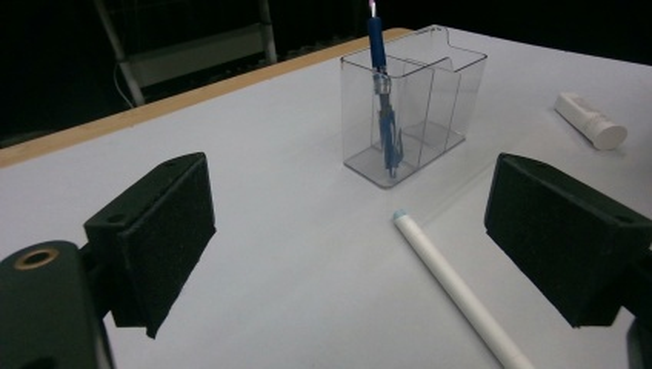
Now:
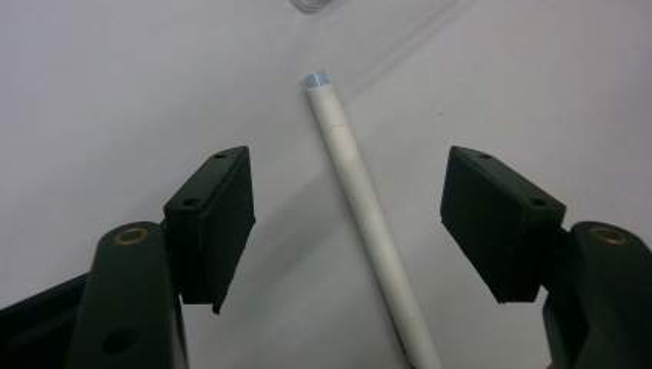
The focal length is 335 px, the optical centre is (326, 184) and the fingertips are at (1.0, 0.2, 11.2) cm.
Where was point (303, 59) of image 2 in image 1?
[388, 209]
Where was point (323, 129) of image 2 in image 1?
[409, 240]
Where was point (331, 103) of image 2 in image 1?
[411, 223]
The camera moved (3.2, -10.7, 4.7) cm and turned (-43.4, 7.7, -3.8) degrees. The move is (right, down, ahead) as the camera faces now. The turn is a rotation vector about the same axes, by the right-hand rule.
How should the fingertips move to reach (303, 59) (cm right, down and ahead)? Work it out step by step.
Same point in image 1: (388, 209)
Lens distortion: small
With the camera's turn undone = (388, 209) rotated by (43.4, -7.7, 3.8) degrees = (359, -82)
Parallax in y = -82 - 59 = -141 px
Pixels from centre = -82 - 184 = -266 px
Depth = (focal length * move down - pixels from centre * move ahead) / parallax = (335 * (-10.7) - (-266) * 4.7) / (-141) = (-3584.5 - (-1250.2)) / (-141) = -2334.3 / (-141) = 16.6 cm
Right of the camera = (x - centre x) * depth / focal length = (303 - 326) * 16.6 / 335 = -1.1 cm
Down from the camera = (y - centre y) * depth / focal length = (59 - 184) * 16.6 / 335 = -6.2 cm
From the fingertips = (right, down, depth) - fingertips = (-1.1, -6.2, 16.6) - (1.0, 0.2, 11.2) = (-2.1, -6.4, 5.4) cm
Between the fingers? no
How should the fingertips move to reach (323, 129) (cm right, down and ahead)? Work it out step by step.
Same point in image 1: (409, 240)
Lens distortion: small
With the camera's turn undone = (409, 240) rotated by (43.4, -7.7, 3.8) degrees = (376, -34)
Parallax in y = -34 - 129 = -163 px
Pixels from centre = -34 - 184 = -218 px
Depth = (focal length * move down - pixels from centre * move ahead) / parallax = (335 * (-10.7) - (-218) * 4.7) / (-163) = (-3584.5 - (-1024.6)) / (-163) = -2559.9 / (-163) = 15.7 cm
Right of the camera = (x - centre x) * depth / focal length = (323 - 326) * 15.7 / 335 = -0.1 cm
Down from the camera = (y - centre y) * depth / focal length = (129 - 184) * 15.7 / 335 = -2.6 cm
From the fingertips = (right, down, depth) - fingertips = (-0.1, -2.6, 15.7) - (1.0, 0.2, 11.2) = (-1.1, -2.8, 4.5) cm
Between the fingers? no
